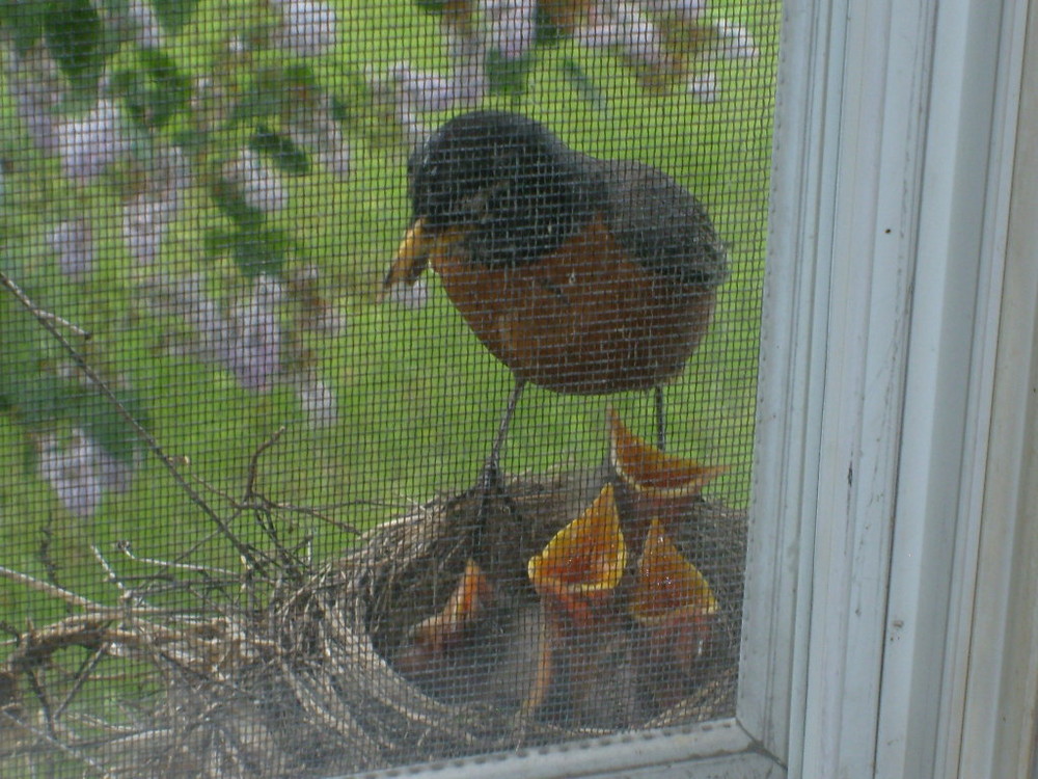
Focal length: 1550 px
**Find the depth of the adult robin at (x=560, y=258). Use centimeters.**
Around 48.9 centimetres.

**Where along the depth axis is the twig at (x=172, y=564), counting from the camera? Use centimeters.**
Around 48.6 centimetres.

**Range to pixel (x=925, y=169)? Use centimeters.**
Around 45.2 centimetres.

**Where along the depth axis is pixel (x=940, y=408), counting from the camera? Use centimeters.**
Around 46.2 centimetres.

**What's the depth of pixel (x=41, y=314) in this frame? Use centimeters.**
Around 45.3 centimetres.

